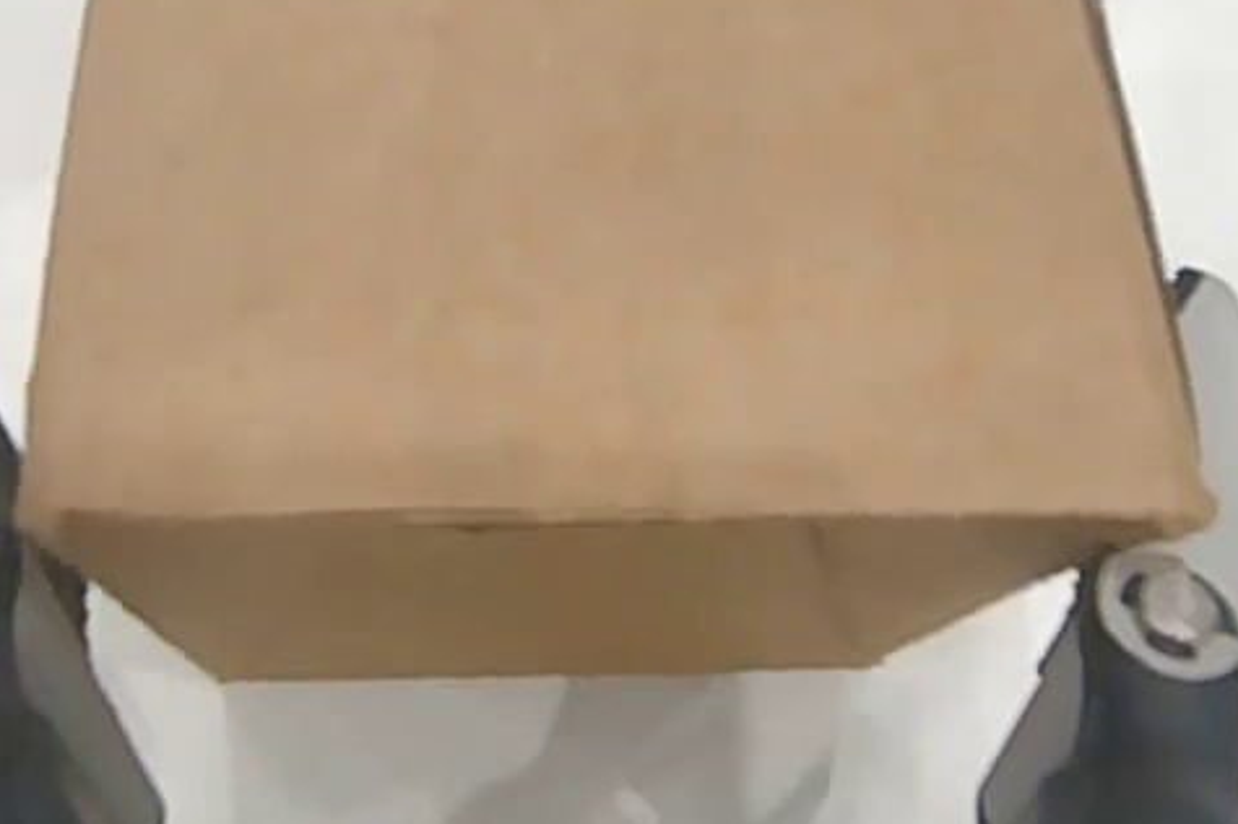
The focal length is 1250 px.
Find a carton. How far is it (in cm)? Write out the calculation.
Location: (565, 149)
Opposite edges: (64, 165), (1152, 221)
Size in the image = sqrt((1152 - 64)^2 + (221 - 165)^2) = 1089 px
Real size: about 8.0 cm
Depth = focal length * real size / size in the image = 1250 * 8.0 / 1089 = 9.2 cm
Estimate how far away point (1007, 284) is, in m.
0.087
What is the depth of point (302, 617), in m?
0.108
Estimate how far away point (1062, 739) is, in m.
0.083
